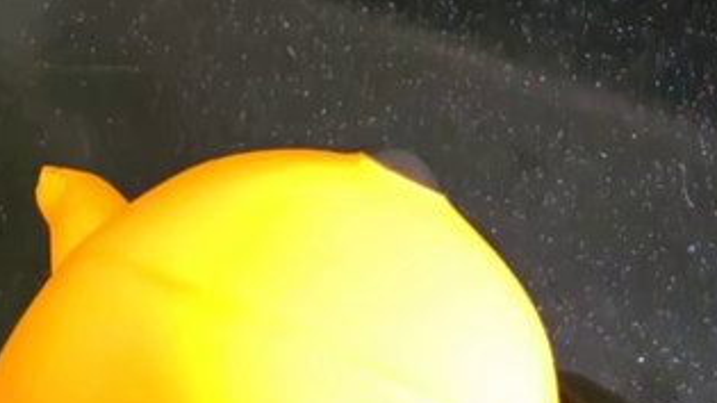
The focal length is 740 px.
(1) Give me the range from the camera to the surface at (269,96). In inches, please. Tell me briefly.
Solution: The surface at (269,96) sits about 8.4 inches away.
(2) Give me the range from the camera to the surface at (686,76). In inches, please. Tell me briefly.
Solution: The surface at (686,76) sits about 9.5 inches away.
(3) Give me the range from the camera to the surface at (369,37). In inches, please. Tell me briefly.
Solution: The surface at (369,37) sits about 8.8 inches away.
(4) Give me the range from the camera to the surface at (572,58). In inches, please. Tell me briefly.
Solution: The surface at (572,58) sits about 9.3 inches away.
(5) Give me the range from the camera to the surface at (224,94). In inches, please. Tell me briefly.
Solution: The surface at (224,94) sits about 8.3 inches away.
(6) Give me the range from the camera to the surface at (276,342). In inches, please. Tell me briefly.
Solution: The surface at (276,342) sits about 2.7 inches away.
